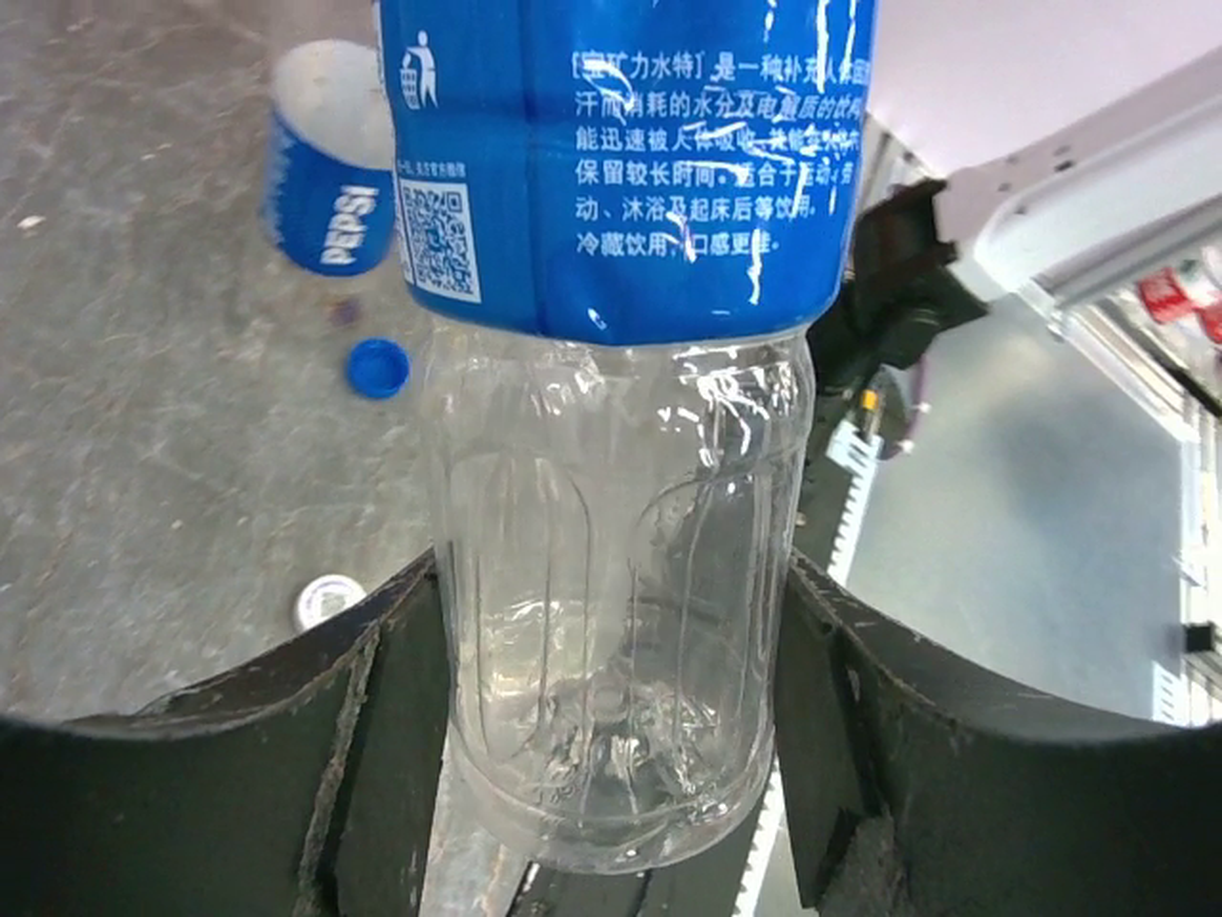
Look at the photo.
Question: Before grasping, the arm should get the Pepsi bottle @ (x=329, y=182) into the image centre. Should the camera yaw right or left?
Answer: left

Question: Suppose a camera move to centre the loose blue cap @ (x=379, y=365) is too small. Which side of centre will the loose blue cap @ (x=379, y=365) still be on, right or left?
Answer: left

